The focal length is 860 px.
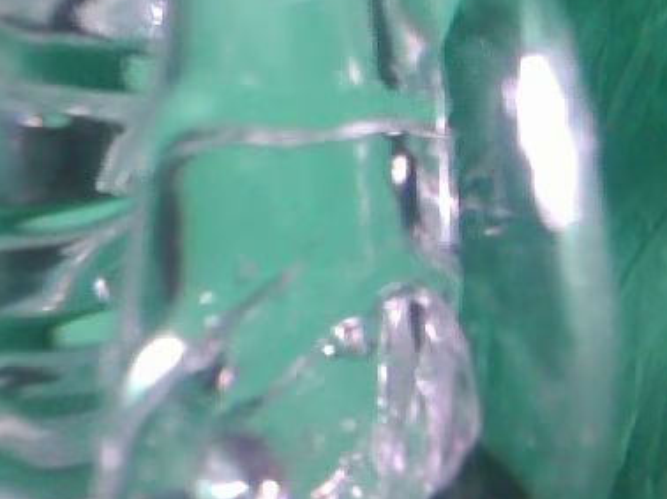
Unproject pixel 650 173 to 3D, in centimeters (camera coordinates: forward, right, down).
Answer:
(44.2, 15.6, -3.8)

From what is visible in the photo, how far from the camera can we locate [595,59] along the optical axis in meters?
0.472

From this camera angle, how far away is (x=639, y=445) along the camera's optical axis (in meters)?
0.403

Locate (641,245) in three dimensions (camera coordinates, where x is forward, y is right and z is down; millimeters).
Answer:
(431, 147, -2)

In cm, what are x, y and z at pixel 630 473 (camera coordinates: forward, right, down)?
(40.0, 12.9, 9.7)

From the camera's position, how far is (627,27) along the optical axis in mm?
474

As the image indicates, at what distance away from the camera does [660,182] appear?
439mm

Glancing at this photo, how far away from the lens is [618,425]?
1.337 feet

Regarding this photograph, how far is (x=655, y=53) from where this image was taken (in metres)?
0.465

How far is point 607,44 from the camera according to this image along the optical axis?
0.473m

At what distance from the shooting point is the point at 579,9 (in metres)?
0.485

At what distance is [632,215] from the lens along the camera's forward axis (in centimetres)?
43.7
